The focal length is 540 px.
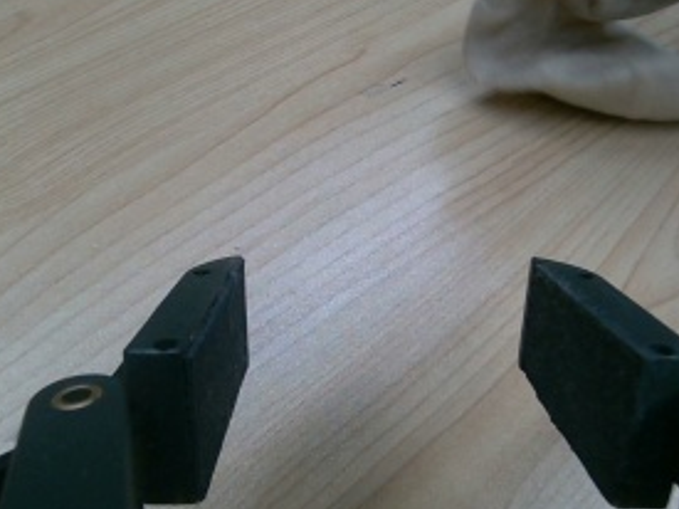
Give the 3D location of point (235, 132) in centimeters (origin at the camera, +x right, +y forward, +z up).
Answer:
(-3.5, 18.0, 4.1)

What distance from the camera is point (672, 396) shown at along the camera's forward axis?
69 mm

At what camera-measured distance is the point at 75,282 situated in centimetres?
14.7

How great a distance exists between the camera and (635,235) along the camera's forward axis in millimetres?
166

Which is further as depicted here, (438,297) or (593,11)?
(593,11)

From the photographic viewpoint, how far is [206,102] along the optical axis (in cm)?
18.7

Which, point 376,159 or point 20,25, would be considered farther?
point 20,25

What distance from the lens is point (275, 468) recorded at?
0.125 metres

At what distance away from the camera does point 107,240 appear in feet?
0.509

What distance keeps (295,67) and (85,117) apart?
0.247ft

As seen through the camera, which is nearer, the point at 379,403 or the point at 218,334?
the point at 218,334

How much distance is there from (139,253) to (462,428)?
0.330 feet

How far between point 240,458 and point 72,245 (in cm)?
7.9

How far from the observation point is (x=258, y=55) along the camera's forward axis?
0.201 meters

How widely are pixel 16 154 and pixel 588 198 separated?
0.184m

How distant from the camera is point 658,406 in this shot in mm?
69

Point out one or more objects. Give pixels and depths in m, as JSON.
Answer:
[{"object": "sock", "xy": [603, 53], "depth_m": 0.186}]

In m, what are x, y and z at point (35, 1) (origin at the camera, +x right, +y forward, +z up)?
(-0.120, 0.211, 0.100)
